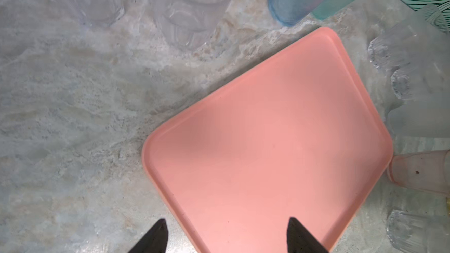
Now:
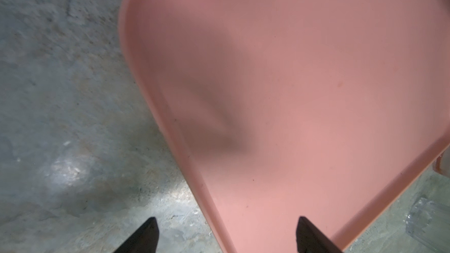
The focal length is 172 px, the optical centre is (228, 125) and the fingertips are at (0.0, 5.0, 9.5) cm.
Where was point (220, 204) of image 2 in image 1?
[208, 242]
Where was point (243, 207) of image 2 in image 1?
[225, 242]
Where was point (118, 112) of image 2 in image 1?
[142, 197]
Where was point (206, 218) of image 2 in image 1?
out of view
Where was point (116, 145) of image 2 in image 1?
[142, 215]
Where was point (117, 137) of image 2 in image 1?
[143, 211]
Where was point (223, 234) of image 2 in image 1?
out of view
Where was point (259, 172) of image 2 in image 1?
[231, 215]
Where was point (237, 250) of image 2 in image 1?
out of view
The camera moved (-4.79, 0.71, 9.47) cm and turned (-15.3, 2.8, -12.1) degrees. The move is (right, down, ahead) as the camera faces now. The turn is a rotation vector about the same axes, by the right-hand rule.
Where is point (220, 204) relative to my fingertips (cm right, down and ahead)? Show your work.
Match in image 1: (208, 242)
Lens distortion: small, but non-square pixels can throw off triangulation
Estimated depth ≈ 13.3 cm
Right of the camera ≈ -0.6 cm
Down from the camera ≈ 5.7 cm
From the fingertips = (right, down, depth) - fingertips = (-0.6, 5.7, 13.3) - (0.0, 5.0, 9.5) = (-0.6, 0.7, 3.8) cm
Between the fingers? no
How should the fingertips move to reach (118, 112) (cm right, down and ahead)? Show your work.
Match in image 1: (142, 197)
Lens distortion: small, but non-square pixels can throw off triangulation
Estimated depth ≈ 9.7 cm
Right of the camera = (x - centre x) · depth / focal length = (118 - 228) · 9.7 / 172 = -6.2 cm
Down from the camera = (y - centre y) · depth / focal length = (112 - 125) · 9.7 / 172 = -0.7 cm
From the fingertips = (right, down, depth) - fingertips = (-6.2, -0.7, 9.7) - (0.0, 5.0, 9.5) = (-6.2, -5.7, 0.2) cm
Between the fingers? no
